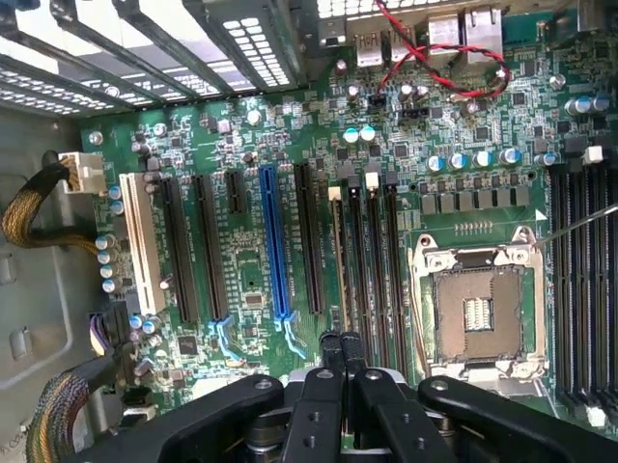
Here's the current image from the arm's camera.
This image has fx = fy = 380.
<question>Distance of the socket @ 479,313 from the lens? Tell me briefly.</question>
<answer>Close to 0.226 metres.</answer>
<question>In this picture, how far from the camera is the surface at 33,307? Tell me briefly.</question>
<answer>I'd say 0.198 metres.</answer>
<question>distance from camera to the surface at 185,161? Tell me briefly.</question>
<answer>0.231 metres.</answer>
